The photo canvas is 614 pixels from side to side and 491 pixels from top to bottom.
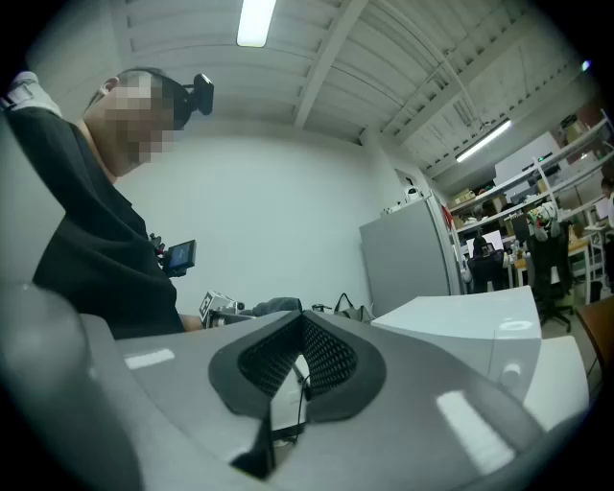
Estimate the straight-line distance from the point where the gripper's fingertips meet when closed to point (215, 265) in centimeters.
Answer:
86.7

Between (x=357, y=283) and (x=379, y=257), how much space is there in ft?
0.916

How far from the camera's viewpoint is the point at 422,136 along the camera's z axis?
1.603 metres

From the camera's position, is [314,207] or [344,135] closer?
[314,207]

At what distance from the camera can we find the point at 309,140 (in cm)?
134.5

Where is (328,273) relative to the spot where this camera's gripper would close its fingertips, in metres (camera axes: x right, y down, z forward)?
(0.156, 0.169, 0.892)

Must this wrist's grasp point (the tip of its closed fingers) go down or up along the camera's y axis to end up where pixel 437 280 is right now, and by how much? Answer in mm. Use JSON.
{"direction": "down", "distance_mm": 147}

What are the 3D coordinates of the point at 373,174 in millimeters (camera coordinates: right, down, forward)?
(777, -796, 1528)

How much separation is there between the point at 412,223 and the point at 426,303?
1.536 feet

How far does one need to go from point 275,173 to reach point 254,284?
2.797ft

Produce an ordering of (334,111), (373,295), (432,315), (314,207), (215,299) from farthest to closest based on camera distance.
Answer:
(334,111)
(314,207)
(373,295)
(432,315)
(215,299)

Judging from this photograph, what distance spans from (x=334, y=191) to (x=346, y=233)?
1.303 ft

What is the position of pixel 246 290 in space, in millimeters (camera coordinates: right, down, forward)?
(-360, 284, 799)

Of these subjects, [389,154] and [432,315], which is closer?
[432,315]

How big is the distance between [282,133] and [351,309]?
1674mm

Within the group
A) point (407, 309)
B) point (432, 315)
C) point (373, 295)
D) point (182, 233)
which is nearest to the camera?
point (432, 315)

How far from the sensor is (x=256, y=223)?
93.2 centimetres

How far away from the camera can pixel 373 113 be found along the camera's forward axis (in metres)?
1.332

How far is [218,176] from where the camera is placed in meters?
0.929

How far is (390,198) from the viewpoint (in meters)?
1.355

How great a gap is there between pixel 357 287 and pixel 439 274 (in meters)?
0.575

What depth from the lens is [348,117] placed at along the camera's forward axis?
4.574 ft

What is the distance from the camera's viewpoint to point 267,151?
44.53 inches

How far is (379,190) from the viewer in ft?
4.839

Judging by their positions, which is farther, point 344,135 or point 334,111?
point 344,135

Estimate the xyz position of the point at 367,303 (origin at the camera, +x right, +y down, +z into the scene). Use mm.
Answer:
(471, 478, 1034)

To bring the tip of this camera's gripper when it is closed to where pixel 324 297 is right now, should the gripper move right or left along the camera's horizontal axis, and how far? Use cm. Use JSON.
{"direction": "right", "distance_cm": 12.5}
